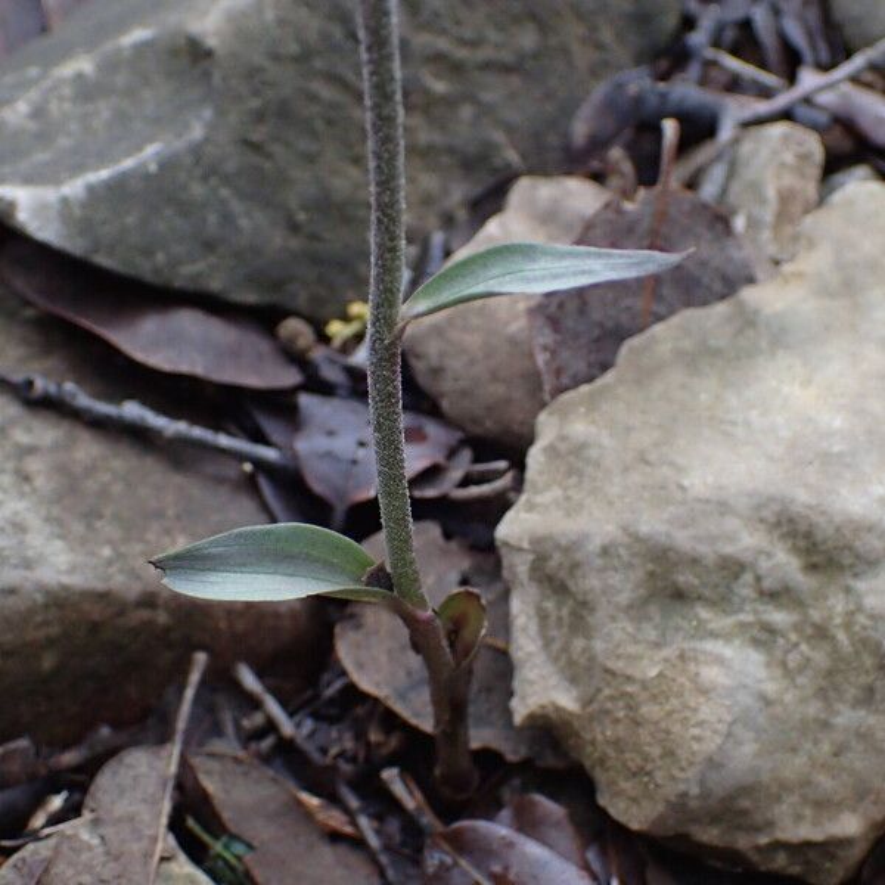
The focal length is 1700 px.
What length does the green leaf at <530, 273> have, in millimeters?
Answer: 24
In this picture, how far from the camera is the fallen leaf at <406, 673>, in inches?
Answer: 6.9
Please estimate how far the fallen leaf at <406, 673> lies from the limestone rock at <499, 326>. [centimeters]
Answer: 4.3
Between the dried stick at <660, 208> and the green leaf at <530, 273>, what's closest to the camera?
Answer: green leaf
